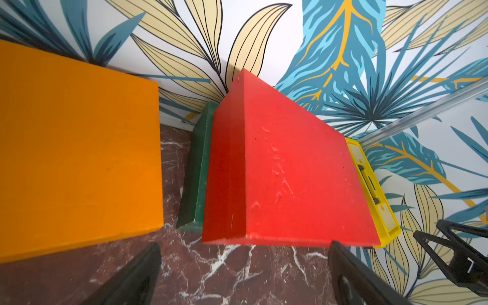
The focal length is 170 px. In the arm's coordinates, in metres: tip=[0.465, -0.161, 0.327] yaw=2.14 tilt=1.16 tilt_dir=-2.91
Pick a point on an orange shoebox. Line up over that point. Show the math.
Orange shoebox: pixel (82, 181)
Going straight down, the gripper lands at: (156, 261)
Error right in the image ≈ -0.109 m
Error up in the image ≈ 0.079 m
Image right, in the arm's axes = (cos(yaw), sin(yaw)) = (cos(2.14), sin(2.14)) = (-0.539, 0.842)
Image up, in the arm's axes = (-sin(yaw), cos(yaw)) = (-0.842, -0.539)
Move = error right × image right + error up × image up = -0.109 × (-0.539, 0.842) + 0.079 × (-0.842, -0.539) = (-0.008, -0.134) m
Goal = tip + move = (0.465, -0.161) + (-0.008, -0.134) = (0.457, -0.295) m
Length of the move = √((-0.008)² + (-0.134)²) = 0.134 m
Lined up already (within 0.02 m)? 0.134 ≥ 0.02, so no
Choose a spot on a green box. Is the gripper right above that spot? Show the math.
Green box: pixel (192, 206)
Going straight down, the gripper lands at: (156, 261)
Error right in the image ≈ 0.043 m
Error up in the image ≈ 0.080 m
Image right, in the arm's axes = (cos(yaw), sin(yaw)) = (cos(2.14), sin(2.14)) = (-0.539, 0.842)
Image up, in the arm's axes = (-sin(yaw), cos(yaw)) = (-0.842, -0.539)
Move = error right × image right + error up × image up = 0.043 × (-0.539, 0.842) + 0.080 × (-0.842, -0.539) = (-0.091, -0.007) m
Goal = tip + move = (0.465, -0.161) + (-0.091, -0.007) = (0.374, -0.168) m
Length of the move = √((-0.091)² + (-0.007)²) = 0.091 m
Lined up (within 0.02 m)? 0.091 ≥ 0.02, so no
